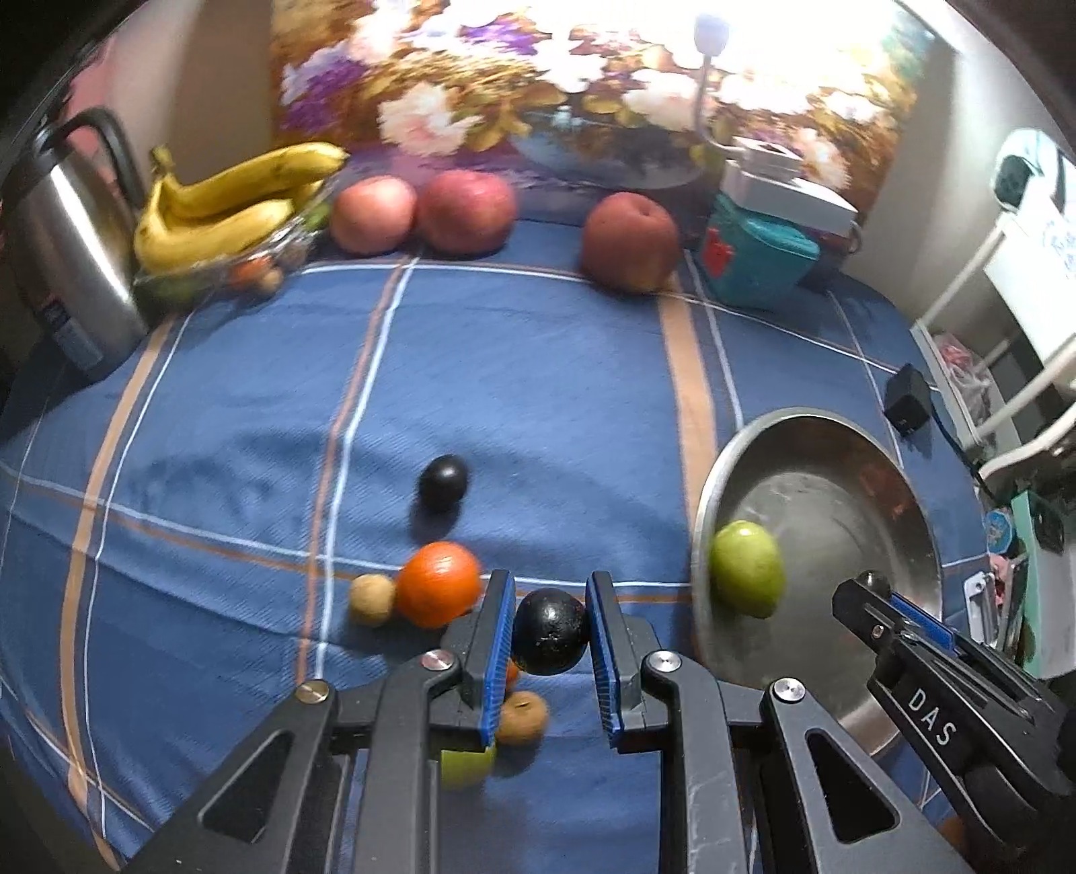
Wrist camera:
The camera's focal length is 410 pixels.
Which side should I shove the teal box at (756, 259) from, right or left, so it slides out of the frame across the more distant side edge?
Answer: right
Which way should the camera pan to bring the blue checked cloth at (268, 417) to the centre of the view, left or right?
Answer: left
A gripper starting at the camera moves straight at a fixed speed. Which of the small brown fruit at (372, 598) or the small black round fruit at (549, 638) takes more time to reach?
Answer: the small brown fruit
